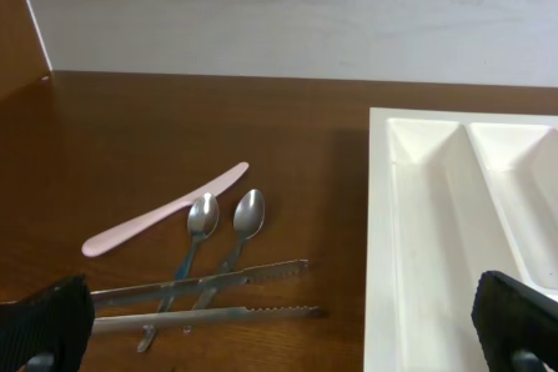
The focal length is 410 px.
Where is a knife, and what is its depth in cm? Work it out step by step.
Pixel: (102, 242)
Opposite edges: (83, 252), (243, 172)
Size in the image = √((243 - 83)² + (252 - 172)²) = 179 px
Real size ≈ 16.4 cm
Depth = focal length × real size / size in the image = 410 × 16.4 / 179 = 37.6 cm
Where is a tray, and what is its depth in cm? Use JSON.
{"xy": [491, 200], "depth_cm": 30.4}
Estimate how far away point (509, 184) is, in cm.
39.4
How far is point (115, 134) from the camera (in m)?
0.51
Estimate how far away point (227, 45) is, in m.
0.62
